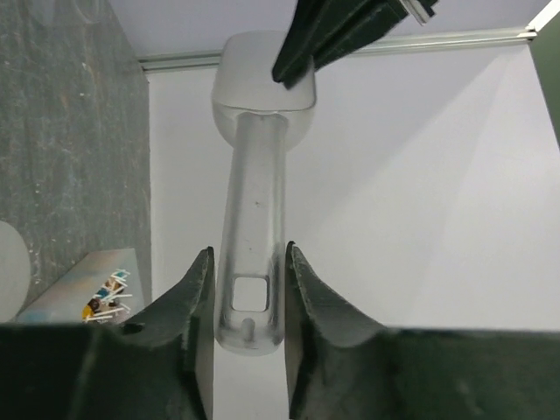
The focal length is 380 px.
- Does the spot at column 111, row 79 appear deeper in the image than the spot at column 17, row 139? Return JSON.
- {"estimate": true}
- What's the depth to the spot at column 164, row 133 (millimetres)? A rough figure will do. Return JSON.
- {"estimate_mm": 858}
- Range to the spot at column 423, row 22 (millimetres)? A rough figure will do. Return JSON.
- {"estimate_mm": 242}
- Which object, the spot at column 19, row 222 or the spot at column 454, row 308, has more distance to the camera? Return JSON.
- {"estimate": "spot at column 454, row 308"}
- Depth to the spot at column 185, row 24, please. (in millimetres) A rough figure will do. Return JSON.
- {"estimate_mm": 795}
